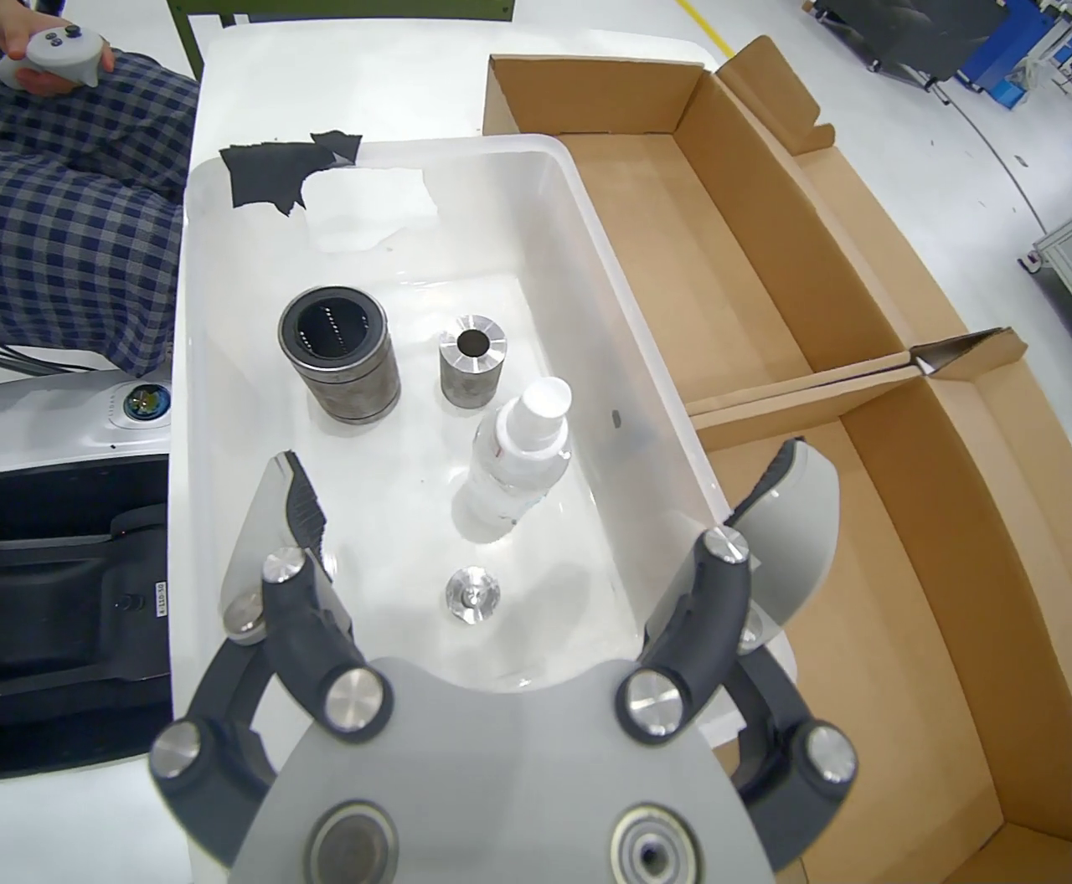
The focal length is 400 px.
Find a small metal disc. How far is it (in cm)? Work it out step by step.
Position in the image: (471, 593)
Edge pixels: (452, 575), (492, 615)
Span in pixels = √((492 − 452)² + (615 − 575)²) = 57 px
True span ≈ 3.1 cm
Distance from the camera = focal length × true span / span in pixels = 400 × 3.1 / 57 = 21.8 cm
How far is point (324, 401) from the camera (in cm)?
21.9
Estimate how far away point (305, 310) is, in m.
0.197
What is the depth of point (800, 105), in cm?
40.0
